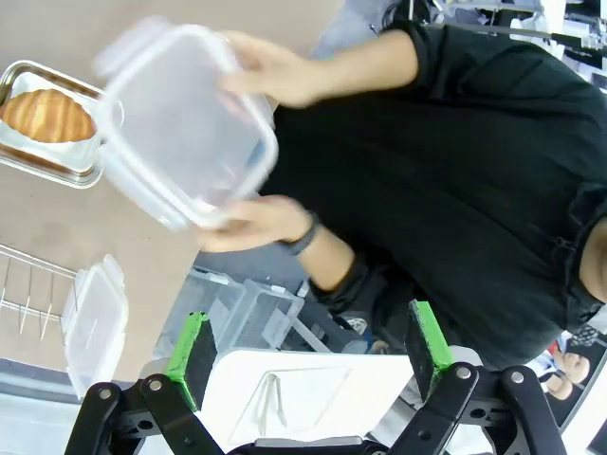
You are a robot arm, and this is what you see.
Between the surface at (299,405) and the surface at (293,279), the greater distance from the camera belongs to the surface at (293,279).
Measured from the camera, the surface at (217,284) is 1692 millimeters away.
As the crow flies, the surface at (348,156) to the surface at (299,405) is 794 millimeters.
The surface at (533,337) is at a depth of 363 millimeters.
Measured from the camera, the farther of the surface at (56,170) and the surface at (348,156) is the surface at (348,156).
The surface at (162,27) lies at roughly 403 millimeters from the camera.
